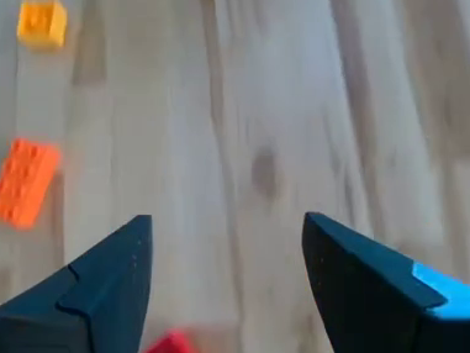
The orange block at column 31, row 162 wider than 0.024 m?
Yes
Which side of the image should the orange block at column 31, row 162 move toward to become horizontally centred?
Right
